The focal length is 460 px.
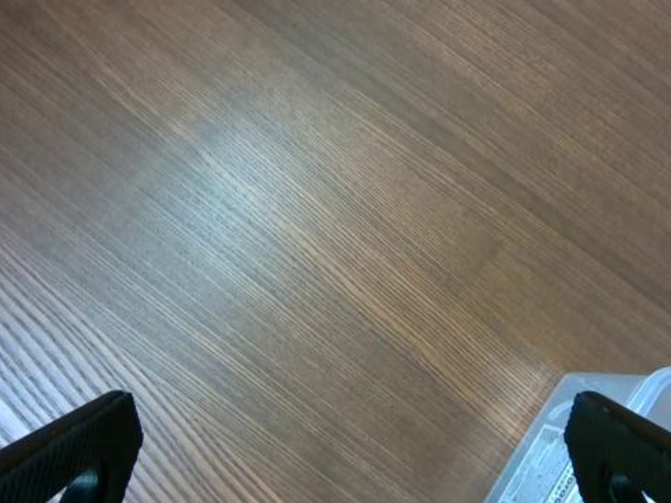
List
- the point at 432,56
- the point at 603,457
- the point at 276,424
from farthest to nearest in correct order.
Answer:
the point at 432,56 > the point at 276,424 > the point at 603,457

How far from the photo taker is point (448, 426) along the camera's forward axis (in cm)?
29.4

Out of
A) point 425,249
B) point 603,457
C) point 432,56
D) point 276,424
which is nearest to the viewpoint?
point 603,457

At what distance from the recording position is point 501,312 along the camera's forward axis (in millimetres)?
308

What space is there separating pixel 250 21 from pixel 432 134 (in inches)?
6.28

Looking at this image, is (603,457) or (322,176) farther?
(322,176)

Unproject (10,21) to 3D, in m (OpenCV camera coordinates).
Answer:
(-0.232, -0.165, 0.334)

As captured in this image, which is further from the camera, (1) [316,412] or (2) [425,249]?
(2) [425,249]

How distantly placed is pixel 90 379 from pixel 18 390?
4.3 cm

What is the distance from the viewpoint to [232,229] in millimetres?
313

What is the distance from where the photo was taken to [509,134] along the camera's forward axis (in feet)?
1.09

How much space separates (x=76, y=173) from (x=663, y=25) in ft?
1.52

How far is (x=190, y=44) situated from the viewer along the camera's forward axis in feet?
1.10

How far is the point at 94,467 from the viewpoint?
0.08m

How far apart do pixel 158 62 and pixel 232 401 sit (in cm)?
24.4

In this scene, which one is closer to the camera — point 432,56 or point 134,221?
point 134,221

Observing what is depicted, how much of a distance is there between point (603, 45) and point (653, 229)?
5.96 inches

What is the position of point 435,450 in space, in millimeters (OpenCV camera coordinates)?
(65, 130, 291)

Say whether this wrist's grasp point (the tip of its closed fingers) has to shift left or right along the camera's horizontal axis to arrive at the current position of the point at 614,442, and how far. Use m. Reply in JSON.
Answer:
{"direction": "right", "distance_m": 0.045}

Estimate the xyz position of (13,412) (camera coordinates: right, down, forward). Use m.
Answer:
(-0.200, 0.100, 0.289)

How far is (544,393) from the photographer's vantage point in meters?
0.30

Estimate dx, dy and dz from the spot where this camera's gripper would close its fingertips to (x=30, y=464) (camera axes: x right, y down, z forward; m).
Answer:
(-0.048, -0.003, -0.028)

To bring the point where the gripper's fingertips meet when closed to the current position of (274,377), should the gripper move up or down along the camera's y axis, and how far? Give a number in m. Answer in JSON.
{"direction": "down", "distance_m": 0.048}

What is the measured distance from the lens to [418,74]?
0.34m

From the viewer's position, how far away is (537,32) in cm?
34.7

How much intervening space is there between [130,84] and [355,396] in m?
0.27

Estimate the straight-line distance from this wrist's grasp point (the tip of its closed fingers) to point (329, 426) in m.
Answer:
0.21
